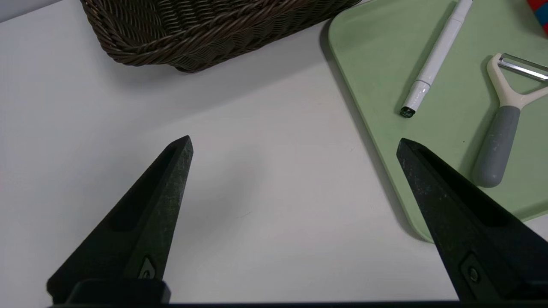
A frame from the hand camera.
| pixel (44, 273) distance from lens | 28.8 cm |
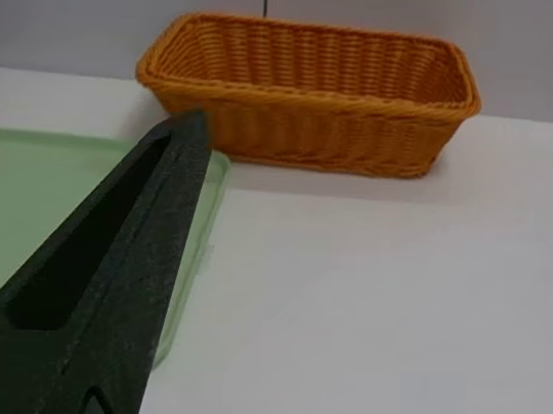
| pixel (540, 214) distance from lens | 55.8 cm |
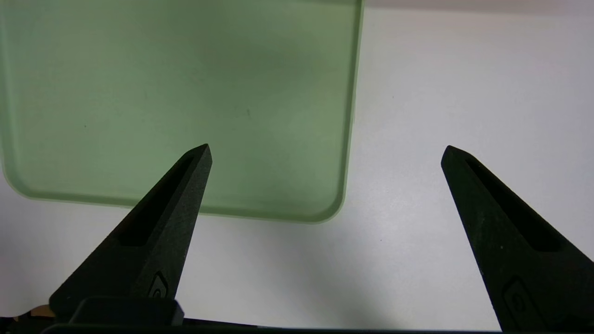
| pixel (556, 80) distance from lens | 30.3 cm |
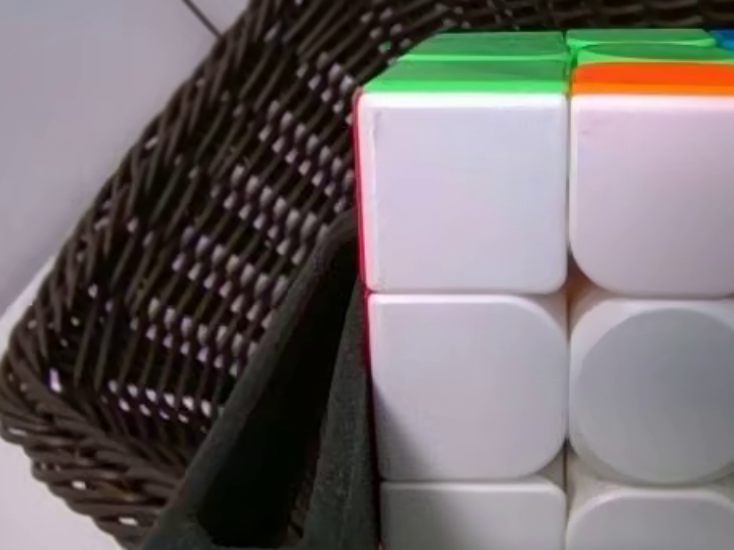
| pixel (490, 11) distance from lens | 33.1 cm |
